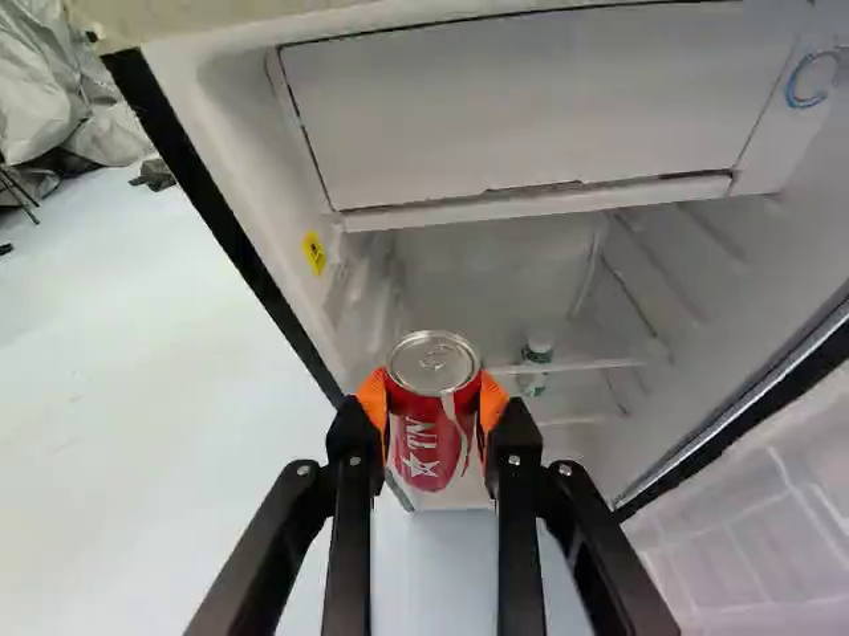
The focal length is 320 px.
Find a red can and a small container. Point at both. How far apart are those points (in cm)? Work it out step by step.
Red can: at (434, 365), depth ≈ 19.8 cm
Small container: at (537, 350), depth ≈ 51.5 cm
Gap across the image ≈ 16.7 cm
Depth gap = 51.5 - 19.8 = 31.7 cm
Distance = √(gap across the image² + depth gap²) = √(16.7² + 31.7²) = 35.8 cm
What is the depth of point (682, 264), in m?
0.40
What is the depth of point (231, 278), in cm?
137.8
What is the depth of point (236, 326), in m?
1.17
